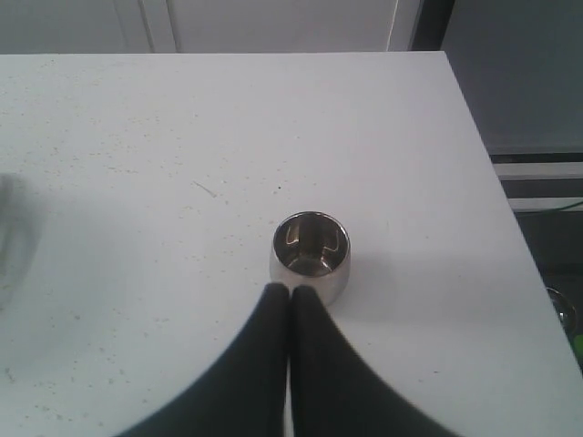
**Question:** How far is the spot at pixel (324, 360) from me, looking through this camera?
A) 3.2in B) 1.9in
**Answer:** A

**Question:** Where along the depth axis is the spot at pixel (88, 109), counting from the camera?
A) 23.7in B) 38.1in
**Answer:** A

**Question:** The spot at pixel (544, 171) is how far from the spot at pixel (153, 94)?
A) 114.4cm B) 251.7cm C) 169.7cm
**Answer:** A

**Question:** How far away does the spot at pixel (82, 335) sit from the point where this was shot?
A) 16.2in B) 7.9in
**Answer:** A

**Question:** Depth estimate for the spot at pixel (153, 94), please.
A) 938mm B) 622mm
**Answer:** B

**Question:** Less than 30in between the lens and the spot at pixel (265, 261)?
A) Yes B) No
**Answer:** A

